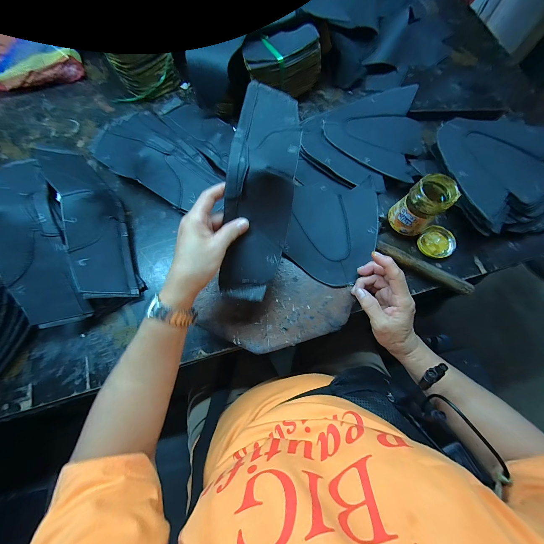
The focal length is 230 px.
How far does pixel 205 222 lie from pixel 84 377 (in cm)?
30.9

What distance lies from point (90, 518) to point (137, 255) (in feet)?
1.079

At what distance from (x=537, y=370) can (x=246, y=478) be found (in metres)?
1.496

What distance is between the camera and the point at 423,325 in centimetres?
85.1

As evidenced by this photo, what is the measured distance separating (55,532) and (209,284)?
27.5 centimetres

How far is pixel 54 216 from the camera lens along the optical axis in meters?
0.338

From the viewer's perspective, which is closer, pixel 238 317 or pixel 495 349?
pixel 238 317

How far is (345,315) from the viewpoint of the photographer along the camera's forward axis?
14.32 inches

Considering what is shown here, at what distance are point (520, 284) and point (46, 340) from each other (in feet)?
5.650

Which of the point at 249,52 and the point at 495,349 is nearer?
the point at 249,52

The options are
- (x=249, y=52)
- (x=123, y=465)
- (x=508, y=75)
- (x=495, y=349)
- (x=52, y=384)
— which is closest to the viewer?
(x=123, y=465)

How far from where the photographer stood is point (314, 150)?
1.487ft

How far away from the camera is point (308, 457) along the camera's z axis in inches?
9.20

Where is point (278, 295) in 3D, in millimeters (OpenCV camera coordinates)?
(10, 37, 372)

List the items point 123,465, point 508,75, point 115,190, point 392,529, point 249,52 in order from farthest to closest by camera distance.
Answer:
point 508,75
point 115,190
point 249,52
point 123,465
point 392,529

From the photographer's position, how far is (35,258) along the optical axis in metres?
0.332

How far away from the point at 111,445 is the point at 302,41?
0.649 meters

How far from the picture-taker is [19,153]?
0.458m

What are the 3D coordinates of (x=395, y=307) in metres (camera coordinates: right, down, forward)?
(0.170, 0.049, 0.322)

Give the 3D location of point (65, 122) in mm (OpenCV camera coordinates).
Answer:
(-430, -311, 488)

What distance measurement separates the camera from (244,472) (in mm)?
217

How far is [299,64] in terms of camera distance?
0.436 m

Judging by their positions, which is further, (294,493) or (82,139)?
(82,139)
